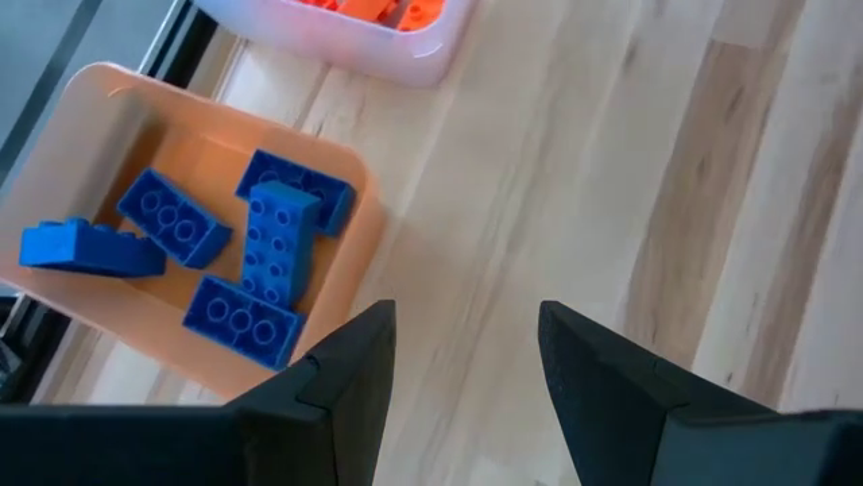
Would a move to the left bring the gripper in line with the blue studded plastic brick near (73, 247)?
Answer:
yes
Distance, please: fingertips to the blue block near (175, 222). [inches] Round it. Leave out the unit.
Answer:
9
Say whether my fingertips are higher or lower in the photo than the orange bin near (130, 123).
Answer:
lower
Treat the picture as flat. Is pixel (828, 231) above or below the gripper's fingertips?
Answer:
above
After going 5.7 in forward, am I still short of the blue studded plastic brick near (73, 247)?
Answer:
no
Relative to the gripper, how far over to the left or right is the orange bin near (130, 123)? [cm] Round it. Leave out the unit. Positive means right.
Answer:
-21
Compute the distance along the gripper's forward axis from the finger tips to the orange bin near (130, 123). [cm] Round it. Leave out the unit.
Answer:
19
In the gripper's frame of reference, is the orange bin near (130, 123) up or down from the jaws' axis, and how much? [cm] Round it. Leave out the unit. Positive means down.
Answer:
-4
